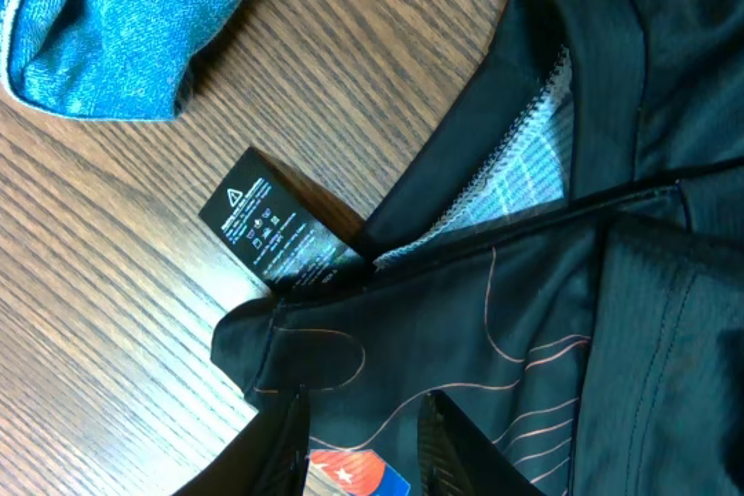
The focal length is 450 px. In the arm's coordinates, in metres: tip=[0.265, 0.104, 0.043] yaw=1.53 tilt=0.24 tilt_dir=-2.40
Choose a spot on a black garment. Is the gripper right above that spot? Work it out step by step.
Black garment: pixel (600, 323)
Spot straight below the gripper: (387, 321)
Offset right in the picture ~ 0.061 m
Offset up in the picture ~ 0.003 m
Picture right, in the arm's axes = (cos(yaw), sin(yaw)) = (cos(1.53), sin(1.53)) = (0.041, 0.999)
Picture up, in the arm's axes = (-sin(yaw), cos(yaw)) = (-0.999, 0.041)
Move = offset right * picture right + offset up * picture up = 0.061 * (0.041, 0.999) + 0.003 * (-0.999, 0.041) = (0.000, 0.061) m
Target = tip + move = (0.265, 0.104) + (0.000, 0.061) = (0.265, 0.165) m
Length of the move = sqrt(0.000**2 + 0.061**2) = 0.061 m
Lined up (within 0.02 m)? 0.061 >= 0.02, so no
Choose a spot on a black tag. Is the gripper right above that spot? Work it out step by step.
Black tag: pixel (296, 255)
Spot straight below the gripper: (387, 321)
Offset right in the picture ~ -0.030 m
Offset up in the picture ~ 0.018 m
Picture right, in the arm's axes = (cos(yaw), sin(yaw)) = (cos(1.53), sin(1.53)) = (0.041, 0.999)
Picture up, in the arm's axes = (-sin(yaw), cos(yaw)) = (-0.999, 0.041)
Move = offset right * picture right + offset up * picture up = -0.030 * (0.041, 0.999) + 0.018 * (-0.999, 0.041) = (-0.019, -0.029) m
Target = tip + move = (0.265, 0.104) + (-0.019, -0.029) = (0.246, 0.075) m
Length of the move = sqrt((-0.019)**2 + (-0.029)**2) = 0.035 m
Lined up (within 0.02 m)? 0.035 >= 0.02, so no
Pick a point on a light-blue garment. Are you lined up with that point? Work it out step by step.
Light-blue garment: pixel (91, 55)
Spot straight below the gripper: (387, 321)
Offset right in the picture ~ -0.078 m
Offset up in the picture ~ 0.074 m
Picture right, in the arm's axes = (cos(yaw), sin(yaw)) = (cos(1.53), sin(1.53)) = (0.041, 0.999)
Picture up, in the arm's axes = (-sin(yaw), cos(yaw)) = (-0.999, 0.041)
Move = offset right * picture right + offset up * picture up = -0.078 * (0.041, 0.999) + 0.074 * (-0.999, 0.041) = (-0.077, -0.075) m
Target = tip + move = (0.265, 0.104) + (-0.077, -0.075) = (0.188, 0.029) m
Length of the move = sqrt((-0.077)**2 + (-0.075)**2) = 0.107 m
Lined up (within 0.02 m)? 0.107 >= 0.02, so no
